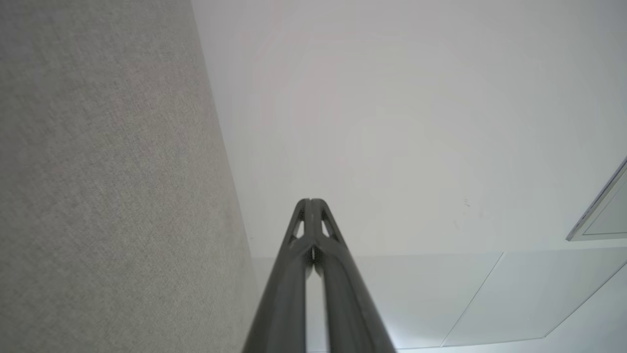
- Checking: how far is the point at (170, 191) from my camera right now? Report lengths in metres.
- 0.231 meters.
- Depth reading at the point at (208, 321)? Report lengths in metres.
- 0.302 meters.
- Roughly how much farther back than the point at (63, 272) is the point at (99, 252)? Report lengths in metres.
- 0.023 meters.
- Which has the larger distance to the camera, the point at (58, 145) or the point at (232, 247)?
- The point at (232, 247).
